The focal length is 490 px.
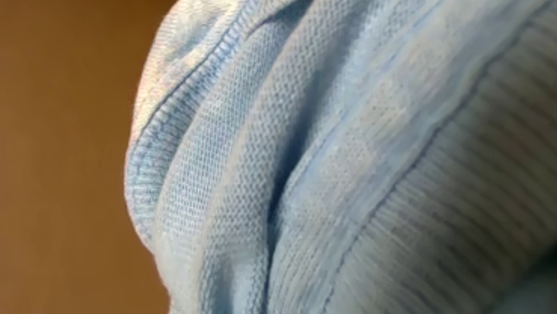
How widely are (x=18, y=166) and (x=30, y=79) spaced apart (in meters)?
0.05

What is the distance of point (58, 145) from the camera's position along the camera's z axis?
11.35 inches

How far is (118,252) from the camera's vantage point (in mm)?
301

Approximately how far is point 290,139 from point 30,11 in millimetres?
273

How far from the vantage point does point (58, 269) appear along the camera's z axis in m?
0.29

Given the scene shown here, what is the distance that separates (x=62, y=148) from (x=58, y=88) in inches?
1.40

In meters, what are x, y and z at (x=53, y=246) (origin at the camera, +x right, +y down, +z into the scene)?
(-0.126, 0.050, 0.285)

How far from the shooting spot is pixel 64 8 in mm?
293

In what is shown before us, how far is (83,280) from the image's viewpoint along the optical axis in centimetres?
29.1

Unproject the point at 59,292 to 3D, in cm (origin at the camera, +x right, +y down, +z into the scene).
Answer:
(-12.2, 7.5, 28.6)

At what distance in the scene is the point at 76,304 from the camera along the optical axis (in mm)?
289

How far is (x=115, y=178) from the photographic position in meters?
0.30

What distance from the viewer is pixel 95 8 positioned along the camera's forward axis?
302mm

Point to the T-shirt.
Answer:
(450, 103)
